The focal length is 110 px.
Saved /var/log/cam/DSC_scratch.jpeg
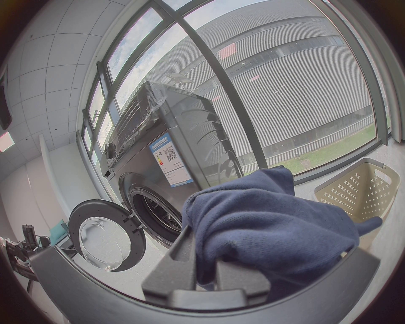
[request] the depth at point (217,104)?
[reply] about 0.841m
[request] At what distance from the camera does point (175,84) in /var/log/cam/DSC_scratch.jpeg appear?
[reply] about 0.909m
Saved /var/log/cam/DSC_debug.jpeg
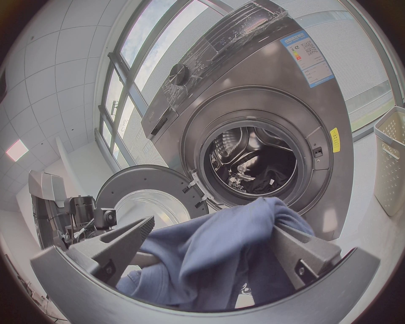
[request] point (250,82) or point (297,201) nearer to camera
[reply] point (250,82)
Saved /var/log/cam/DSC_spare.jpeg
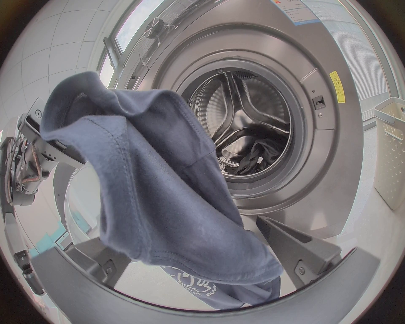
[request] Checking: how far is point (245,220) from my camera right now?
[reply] about 0.309m
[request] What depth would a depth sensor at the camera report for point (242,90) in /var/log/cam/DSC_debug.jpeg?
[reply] about 0.200m
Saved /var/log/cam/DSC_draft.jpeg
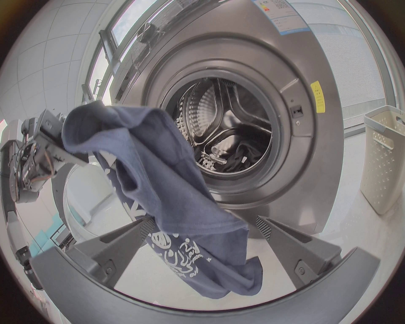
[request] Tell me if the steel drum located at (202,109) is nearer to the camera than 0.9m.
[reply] yes
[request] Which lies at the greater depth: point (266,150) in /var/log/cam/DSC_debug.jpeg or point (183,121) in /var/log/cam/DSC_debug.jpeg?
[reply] point (266,150) in /var/log/cam/DSC_debug.jpeg
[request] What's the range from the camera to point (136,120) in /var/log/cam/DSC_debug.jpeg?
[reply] about 1.609m
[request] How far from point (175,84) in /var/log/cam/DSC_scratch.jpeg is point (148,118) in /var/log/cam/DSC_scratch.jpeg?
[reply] about 0.992m
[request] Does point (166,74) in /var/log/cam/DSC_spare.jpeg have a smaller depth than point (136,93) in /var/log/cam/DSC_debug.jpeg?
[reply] yes
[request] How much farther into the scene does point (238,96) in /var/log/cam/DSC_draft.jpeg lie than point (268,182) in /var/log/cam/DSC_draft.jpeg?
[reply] about 0.170m
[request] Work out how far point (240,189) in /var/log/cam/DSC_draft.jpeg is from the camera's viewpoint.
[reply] about 0.281m
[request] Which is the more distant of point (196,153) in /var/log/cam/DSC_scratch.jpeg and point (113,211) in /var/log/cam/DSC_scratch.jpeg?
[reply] point (113,211) in /var/log/cam/DSC_scratch.jpeg
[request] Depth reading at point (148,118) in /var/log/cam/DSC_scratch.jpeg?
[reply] about 0.187m
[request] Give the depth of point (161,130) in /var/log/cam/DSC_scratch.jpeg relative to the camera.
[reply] about 0.202m
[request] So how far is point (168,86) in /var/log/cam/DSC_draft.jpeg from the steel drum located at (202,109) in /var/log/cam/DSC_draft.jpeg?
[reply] about 0.320m
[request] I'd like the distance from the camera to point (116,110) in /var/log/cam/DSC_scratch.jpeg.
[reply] about 1.320m
